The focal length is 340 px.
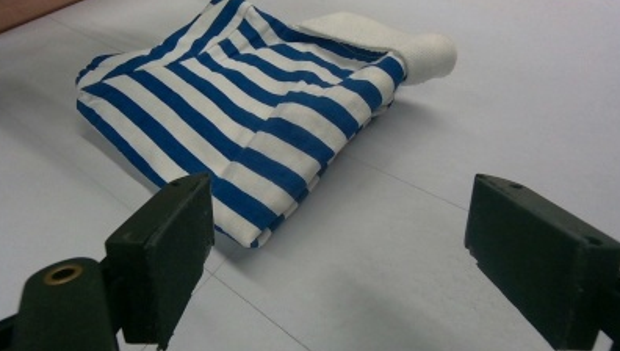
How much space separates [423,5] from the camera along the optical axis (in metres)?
0.316

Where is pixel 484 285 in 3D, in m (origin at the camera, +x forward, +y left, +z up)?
(0.139, -0.071, -0.045)

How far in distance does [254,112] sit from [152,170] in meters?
0.060

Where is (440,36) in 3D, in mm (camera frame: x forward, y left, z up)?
(177, -68, 72)

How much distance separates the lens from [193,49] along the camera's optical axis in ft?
0.700

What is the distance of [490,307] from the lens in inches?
5.26

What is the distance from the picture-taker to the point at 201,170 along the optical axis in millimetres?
165

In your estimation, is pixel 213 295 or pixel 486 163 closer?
pixel 213 295

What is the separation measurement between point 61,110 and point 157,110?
9.9 cm

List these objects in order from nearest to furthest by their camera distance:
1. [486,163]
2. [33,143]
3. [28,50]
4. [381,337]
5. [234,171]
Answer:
1. [381,337]
2. [234,171]
3. [486,163]
4. [33,143]
5. [28,50]

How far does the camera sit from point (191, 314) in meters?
0.137

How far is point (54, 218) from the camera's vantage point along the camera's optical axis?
0.170 meters

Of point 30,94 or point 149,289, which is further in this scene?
point 30,94

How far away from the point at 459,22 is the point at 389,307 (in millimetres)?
258

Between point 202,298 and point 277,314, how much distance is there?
32 millimetres

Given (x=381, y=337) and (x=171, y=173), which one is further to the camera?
(x=171, y=173)

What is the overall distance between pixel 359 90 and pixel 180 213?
0.109m

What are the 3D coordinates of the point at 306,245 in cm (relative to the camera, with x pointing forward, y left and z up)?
(15.5, 0.2, -3.2)

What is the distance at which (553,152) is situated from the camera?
0.186 meters

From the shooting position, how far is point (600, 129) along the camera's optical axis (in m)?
0.196

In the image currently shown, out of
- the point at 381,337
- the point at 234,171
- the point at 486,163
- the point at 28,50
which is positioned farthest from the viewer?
the point at 28,50

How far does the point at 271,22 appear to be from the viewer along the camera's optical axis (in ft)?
0.742

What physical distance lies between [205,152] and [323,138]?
0.061 metres
